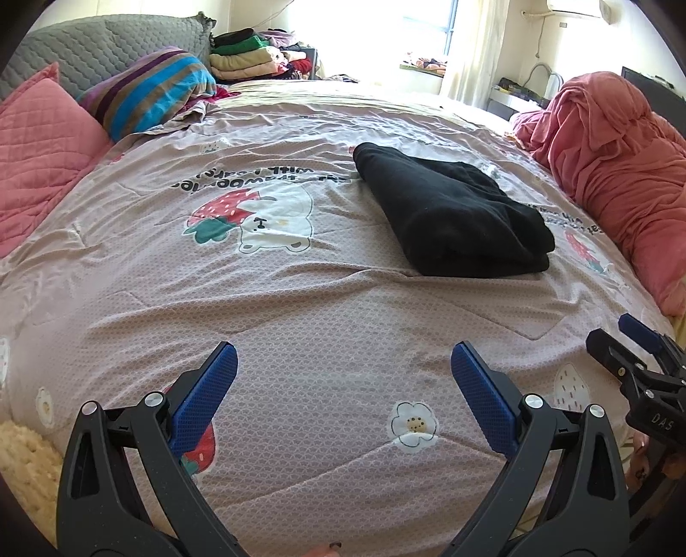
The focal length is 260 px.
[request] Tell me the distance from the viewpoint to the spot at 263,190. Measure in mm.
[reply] 325 millimeters
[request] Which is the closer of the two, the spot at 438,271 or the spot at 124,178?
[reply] The spot at 438,271
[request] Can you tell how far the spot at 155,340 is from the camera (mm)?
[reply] 156 millimeters
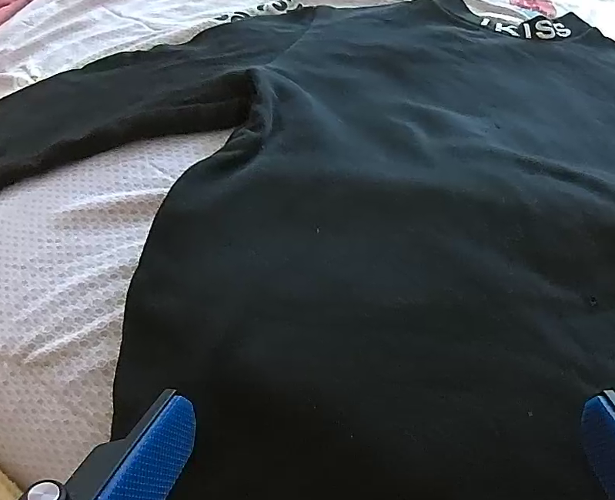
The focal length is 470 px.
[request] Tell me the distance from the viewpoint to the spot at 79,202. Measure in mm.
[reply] 235 millimeters
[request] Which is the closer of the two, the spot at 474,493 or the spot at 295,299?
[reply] The spot at 474,493
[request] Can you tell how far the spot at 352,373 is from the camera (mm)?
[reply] 160 millimeters
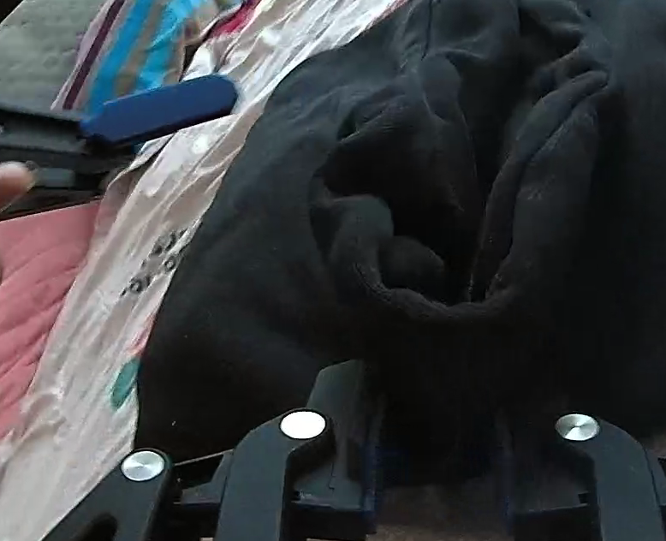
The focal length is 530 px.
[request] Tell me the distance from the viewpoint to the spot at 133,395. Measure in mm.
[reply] 344 millimeters
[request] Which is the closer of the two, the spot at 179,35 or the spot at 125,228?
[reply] The spot at 125,228
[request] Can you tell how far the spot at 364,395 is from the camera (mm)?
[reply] 95 millimeters
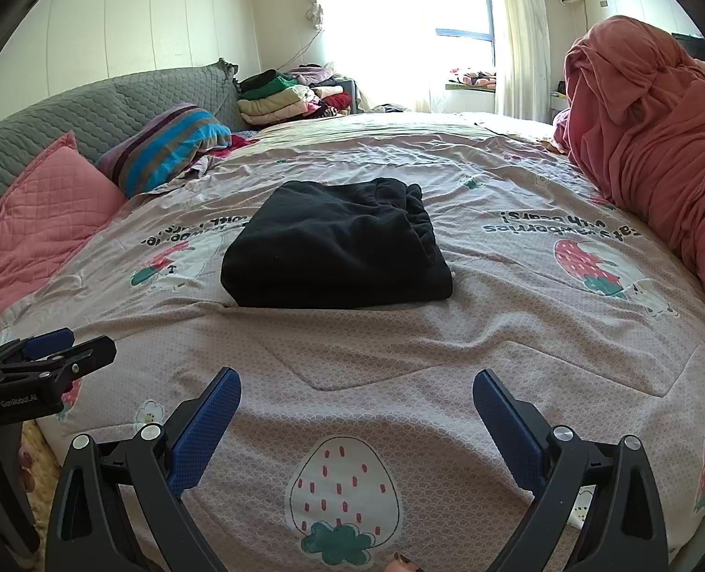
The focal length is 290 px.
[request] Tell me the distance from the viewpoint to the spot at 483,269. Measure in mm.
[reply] 259 millimeters
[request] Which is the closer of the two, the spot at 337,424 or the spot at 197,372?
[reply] The spot at 337,424
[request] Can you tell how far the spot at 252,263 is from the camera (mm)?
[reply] 228 millimeters
